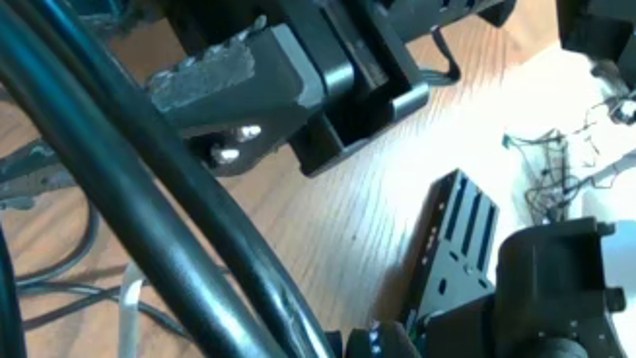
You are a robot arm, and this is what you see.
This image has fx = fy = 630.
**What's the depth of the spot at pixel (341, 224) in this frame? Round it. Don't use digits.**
Forty-nine centimetres.

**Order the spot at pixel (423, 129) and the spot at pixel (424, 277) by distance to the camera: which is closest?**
The spot at pixel (424, 277).

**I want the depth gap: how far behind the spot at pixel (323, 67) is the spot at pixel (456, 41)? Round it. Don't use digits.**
Sixty-one centimetres.

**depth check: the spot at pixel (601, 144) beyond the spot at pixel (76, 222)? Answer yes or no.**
Yes.

